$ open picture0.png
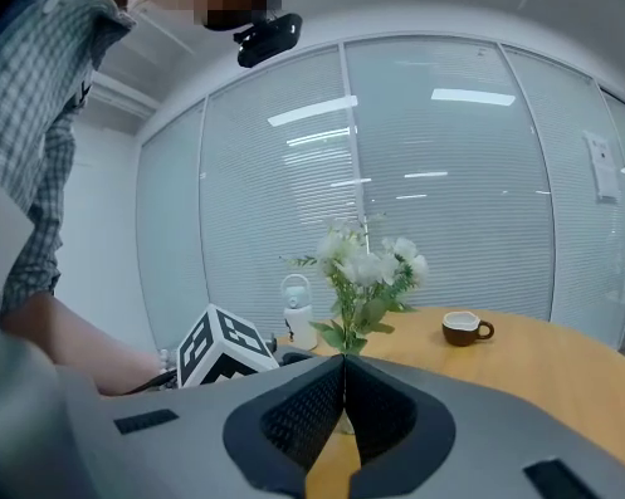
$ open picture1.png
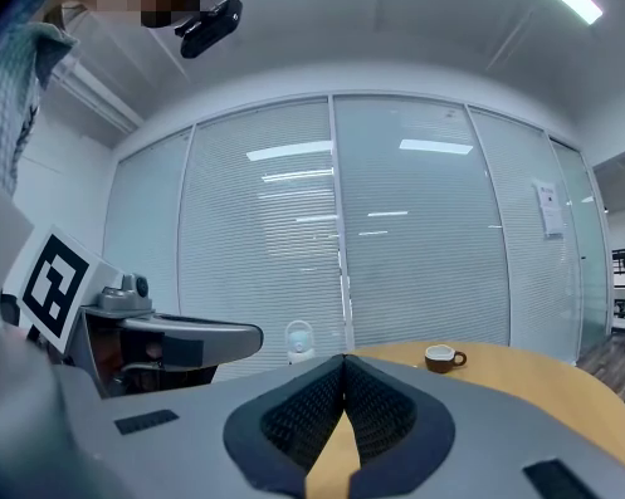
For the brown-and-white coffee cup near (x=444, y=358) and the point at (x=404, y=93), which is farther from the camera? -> the point at (x=404, y=93)
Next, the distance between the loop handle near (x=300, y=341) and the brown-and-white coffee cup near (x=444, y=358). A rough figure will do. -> roughly 448 mm
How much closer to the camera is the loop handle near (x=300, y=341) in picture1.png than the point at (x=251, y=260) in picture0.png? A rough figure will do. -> 598 mm
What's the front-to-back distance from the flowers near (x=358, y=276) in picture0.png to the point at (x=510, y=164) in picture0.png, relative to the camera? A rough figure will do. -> roughly 383 mm
